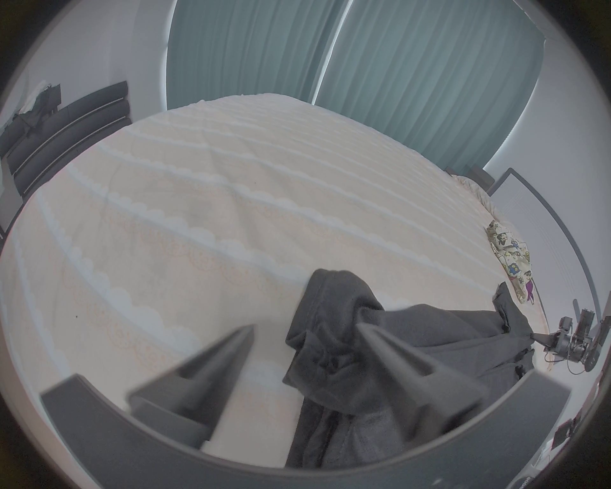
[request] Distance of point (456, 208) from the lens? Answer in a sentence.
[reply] That's 44.6 cm.
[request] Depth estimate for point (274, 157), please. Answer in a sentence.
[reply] It's about 24.9 cm away.
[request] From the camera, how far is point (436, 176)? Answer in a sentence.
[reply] That's 66.0 cm.
